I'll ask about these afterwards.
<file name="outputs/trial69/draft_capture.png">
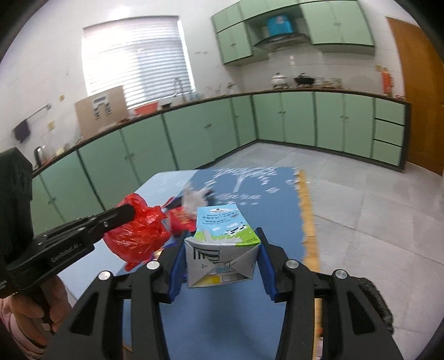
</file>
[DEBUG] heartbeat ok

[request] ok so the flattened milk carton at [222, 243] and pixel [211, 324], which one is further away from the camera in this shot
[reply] Pixel [211, 324] is farther.
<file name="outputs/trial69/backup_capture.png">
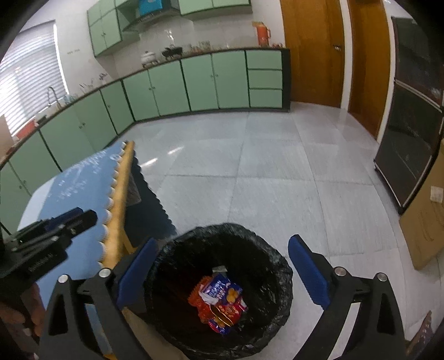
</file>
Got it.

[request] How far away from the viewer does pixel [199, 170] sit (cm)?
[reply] Estimated at 112.8cm.
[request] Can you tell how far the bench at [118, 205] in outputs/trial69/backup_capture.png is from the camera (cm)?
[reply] Around 27.4cm.
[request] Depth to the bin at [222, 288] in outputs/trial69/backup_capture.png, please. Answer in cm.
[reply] Around 48.3cm.
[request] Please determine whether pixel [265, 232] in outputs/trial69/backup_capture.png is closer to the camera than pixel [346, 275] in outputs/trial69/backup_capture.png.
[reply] no
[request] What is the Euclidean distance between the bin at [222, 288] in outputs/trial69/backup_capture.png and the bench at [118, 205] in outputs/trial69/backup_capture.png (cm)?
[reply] My estimate is 40.6cm.
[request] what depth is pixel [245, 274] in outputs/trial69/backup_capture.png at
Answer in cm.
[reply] Estimated at 45.8cm.
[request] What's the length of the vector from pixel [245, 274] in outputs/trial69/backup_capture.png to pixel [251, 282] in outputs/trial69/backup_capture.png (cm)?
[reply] The distance is about 3.3cm.
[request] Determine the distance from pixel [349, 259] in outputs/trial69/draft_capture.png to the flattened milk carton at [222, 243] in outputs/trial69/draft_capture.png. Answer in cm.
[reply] Straight line: 89.4cm.
